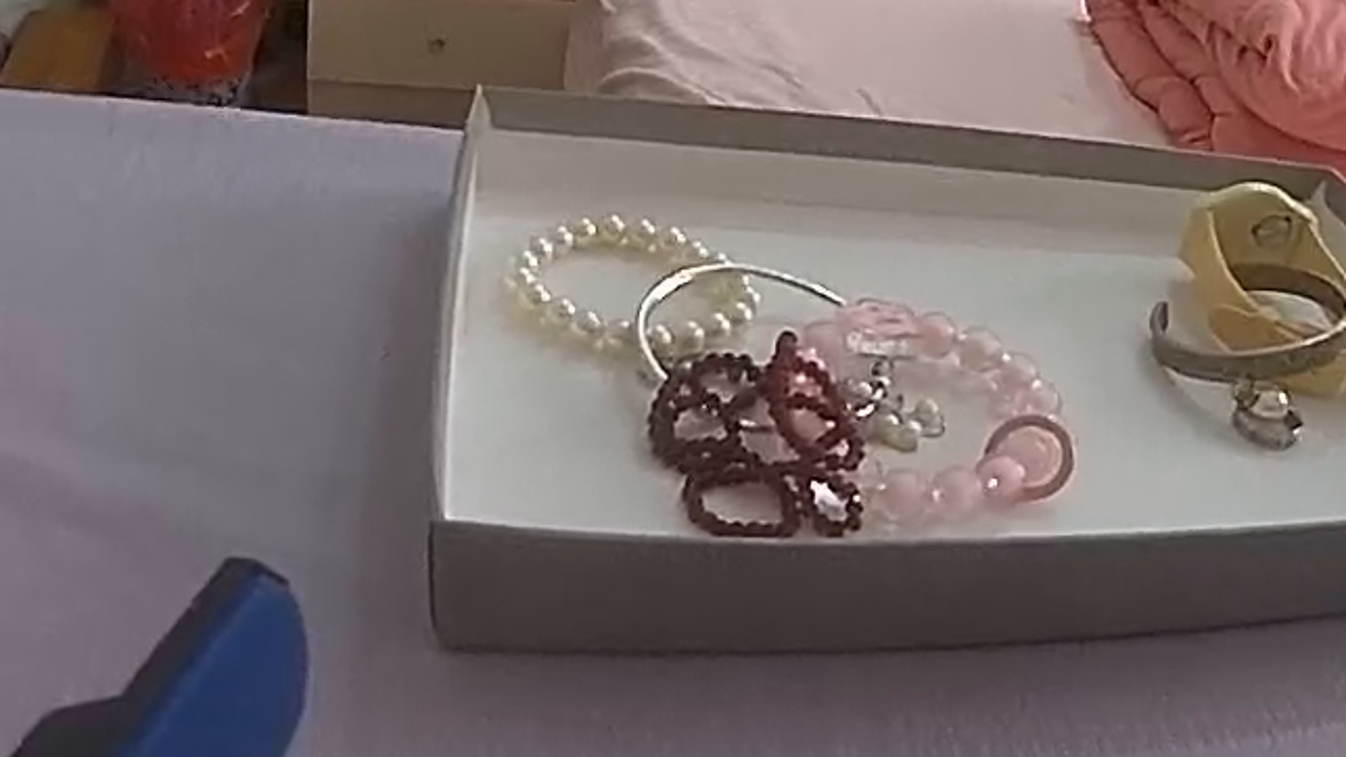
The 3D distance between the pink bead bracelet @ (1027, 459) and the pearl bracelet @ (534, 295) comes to 14.1 cm.
